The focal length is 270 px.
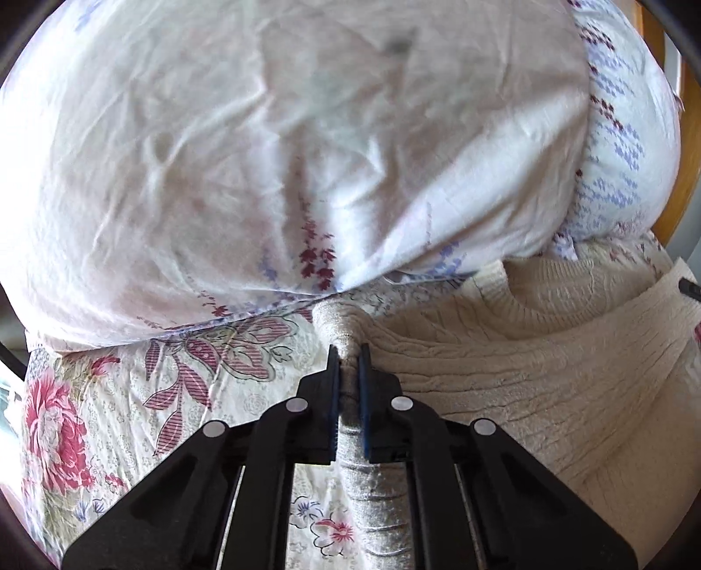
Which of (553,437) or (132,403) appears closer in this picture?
(553,437)

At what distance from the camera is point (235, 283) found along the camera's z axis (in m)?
0.12

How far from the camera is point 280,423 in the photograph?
69 mm

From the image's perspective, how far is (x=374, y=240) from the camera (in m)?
0.13

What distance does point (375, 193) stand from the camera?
0.11 m

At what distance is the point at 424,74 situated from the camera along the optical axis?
0.08 m

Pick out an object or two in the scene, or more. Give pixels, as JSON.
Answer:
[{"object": "cream cable-knit sweater", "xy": [526, 377]}, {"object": "floral bedspread", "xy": [110, 417]}]

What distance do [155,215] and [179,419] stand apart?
0.12 m

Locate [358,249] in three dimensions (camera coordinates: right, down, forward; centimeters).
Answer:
(0.5, -1.8, 13.3)

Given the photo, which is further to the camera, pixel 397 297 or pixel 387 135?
pixel 397 297

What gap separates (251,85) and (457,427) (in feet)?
0.42

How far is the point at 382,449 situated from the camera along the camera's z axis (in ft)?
0.21

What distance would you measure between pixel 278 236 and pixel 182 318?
78mm

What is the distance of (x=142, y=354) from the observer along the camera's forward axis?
151mm

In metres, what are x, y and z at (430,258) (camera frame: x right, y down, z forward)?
(0.053, -0.018, 0.167)

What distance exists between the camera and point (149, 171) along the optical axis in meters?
0.07

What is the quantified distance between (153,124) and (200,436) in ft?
0.33

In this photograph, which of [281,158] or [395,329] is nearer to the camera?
[281,158]
